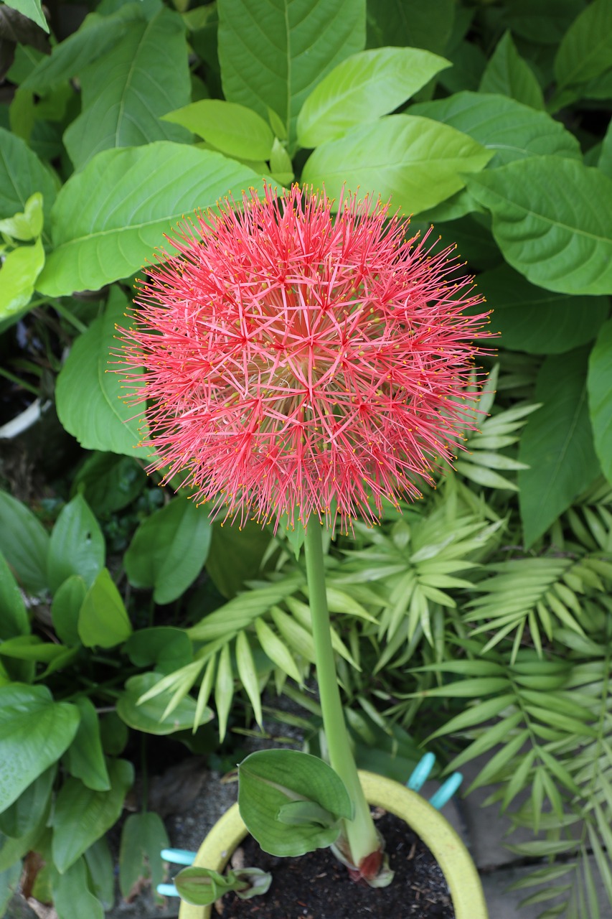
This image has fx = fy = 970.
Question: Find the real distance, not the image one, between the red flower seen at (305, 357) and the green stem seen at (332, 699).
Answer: 21 centimeters

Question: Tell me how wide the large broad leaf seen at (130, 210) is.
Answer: 7 centimeters

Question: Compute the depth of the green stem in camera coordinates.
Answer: 54 centimeters

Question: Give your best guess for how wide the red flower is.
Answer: 16 centimeters

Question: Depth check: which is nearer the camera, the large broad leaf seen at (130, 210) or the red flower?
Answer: the red flower

